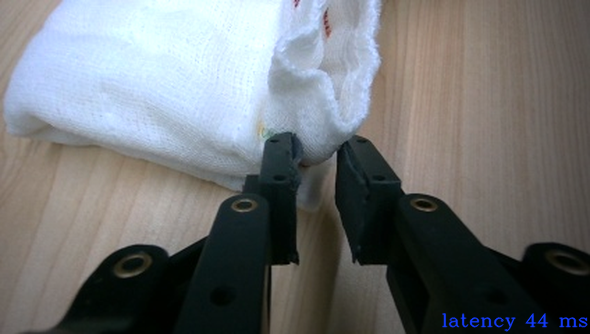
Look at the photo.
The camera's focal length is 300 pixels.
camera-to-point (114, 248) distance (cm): 11.3
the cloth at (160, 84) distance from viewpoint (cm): 10.1
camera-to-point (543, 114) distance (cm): 13.5
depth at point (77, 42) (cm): 10.5
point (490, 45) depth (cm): 15.1
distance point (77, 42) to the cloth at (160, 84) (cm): 3.6
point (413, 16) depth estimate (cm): 15.9
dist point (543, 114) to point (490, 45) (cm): 4.3
